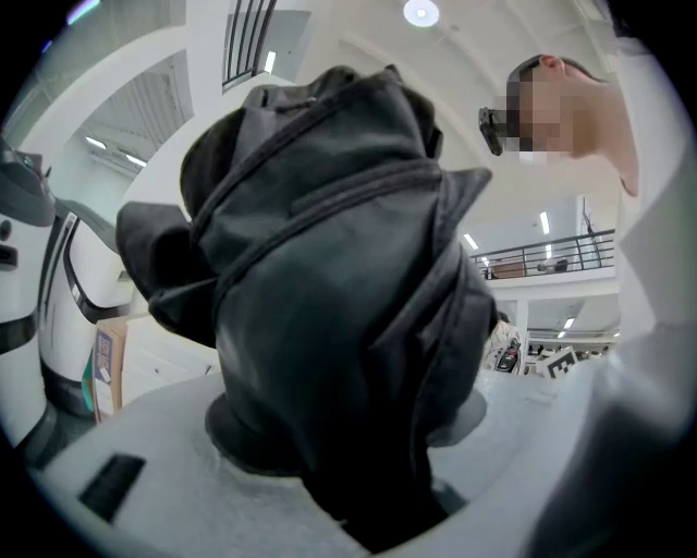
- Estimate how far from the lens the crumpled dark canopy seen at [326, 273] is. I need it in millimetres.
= 76
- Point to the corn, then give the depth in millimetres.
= not visible
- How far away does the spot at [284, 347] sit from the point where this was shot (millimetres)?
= 75
